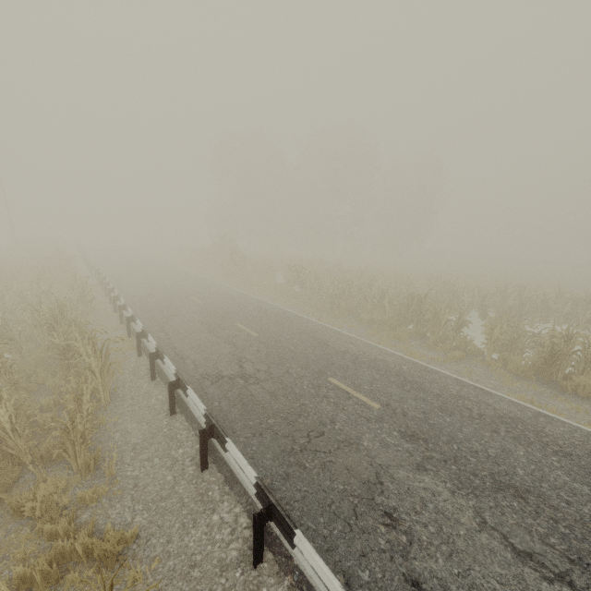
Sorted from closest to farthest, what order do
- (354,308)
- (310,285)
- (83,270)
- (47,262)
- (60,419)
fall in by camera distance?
(60,419), (354,308), (310,285), (47,262), (83,270)

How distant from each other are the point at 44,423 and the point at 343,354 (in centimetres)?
826

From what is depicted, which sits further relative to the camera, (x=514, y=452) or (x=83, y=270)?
(x=83, y=270)

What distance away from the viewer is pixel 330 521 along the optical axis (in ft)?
14.8

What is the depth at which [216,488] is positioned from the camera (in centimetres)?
520

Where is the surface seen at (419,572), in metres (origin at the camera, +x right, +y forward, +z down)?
(1.62, 3.85, 3.62)

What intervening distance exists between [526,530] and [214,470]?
16.7ft

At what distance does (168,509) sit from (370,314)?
1238 centimetres

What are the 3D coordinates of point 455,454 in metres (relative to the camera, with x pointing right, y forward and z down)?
(3.17, 5.85, 3.15)

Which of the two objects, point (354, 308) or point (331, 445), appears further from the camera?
point (354, 308)

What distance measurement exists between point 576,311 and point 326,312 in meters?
13.6

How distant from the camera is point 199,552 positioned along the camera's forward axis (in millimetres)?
4195

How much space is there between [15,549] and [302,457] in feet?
14.4

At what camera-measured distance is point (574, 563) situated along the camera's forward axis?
3.98m

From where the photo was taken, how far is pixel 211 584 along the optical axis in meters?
3.83

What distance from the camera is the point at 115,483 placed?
17.1 ft

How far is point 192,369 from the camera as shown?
902 cm

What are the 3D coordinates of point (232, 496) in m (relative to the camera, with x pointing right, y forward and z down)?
(-1.08, 5.04, 3.42)

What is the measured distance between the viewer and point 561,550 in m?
4.14

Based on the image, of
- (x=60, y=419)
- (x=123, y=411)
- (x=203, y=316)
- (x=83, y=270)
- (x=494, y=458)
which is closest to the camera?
(x=60, y=419)

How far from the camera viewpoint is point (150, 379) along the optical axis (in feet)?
28.5

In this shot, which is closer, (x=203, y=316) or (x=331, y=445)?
(x=331, y=445)
